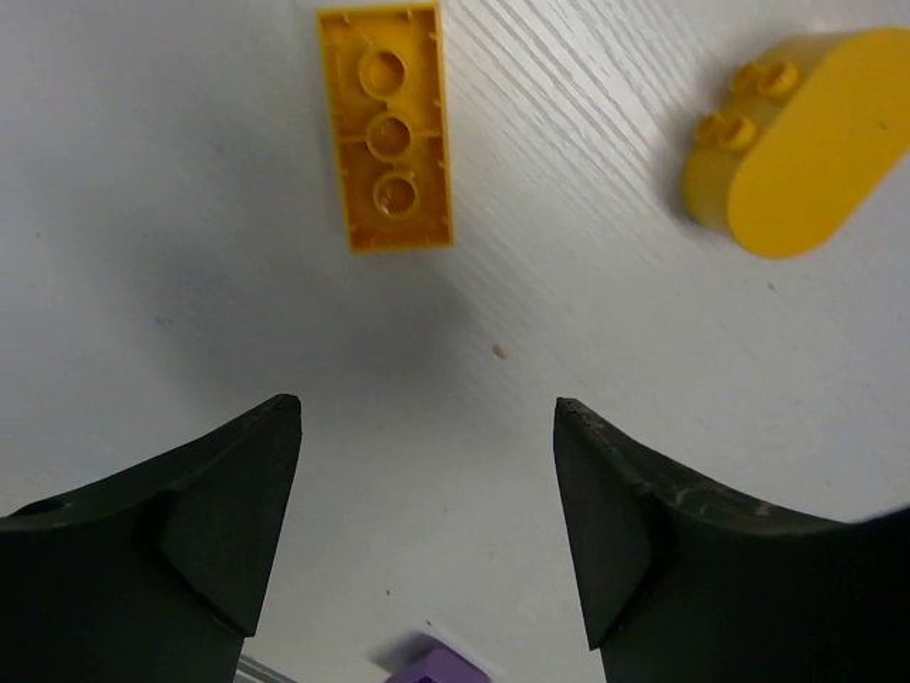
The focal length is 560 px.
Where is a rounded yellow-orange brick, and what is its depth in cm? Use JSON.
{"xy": [789, 135], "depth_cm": 14.9}
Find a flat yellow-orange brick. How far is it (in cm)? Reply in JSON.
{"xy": [387, 128], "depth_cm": 15.4}
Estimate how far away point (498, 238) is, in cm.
18.7
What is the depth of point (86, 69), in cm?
15.9
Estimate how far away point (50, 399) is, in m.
0.21
